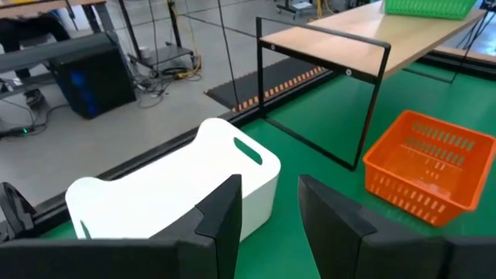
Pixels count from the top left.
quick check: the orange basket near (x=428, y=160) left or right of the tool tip right
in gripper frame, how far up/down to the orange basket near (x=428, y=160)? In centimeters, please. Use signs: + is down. 9.4
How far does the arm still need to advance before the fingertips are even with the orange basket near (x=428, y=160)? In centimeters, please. 23.9
